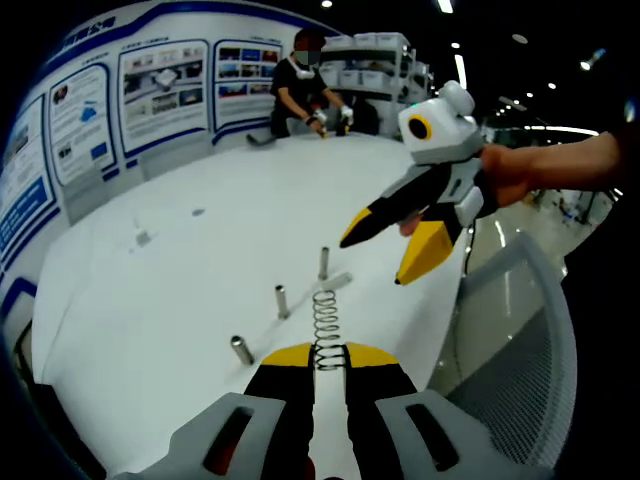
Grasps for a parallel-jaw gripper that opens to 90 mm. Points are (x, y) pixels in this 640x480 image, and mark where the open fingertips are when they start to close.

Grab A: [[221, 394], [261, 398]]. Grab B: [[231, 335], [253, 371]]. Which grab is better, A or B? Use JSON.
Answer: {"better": "B", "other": "misses"}

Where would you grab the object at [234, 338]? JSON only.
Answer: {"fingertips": [[230, 360], [256, 344]]}

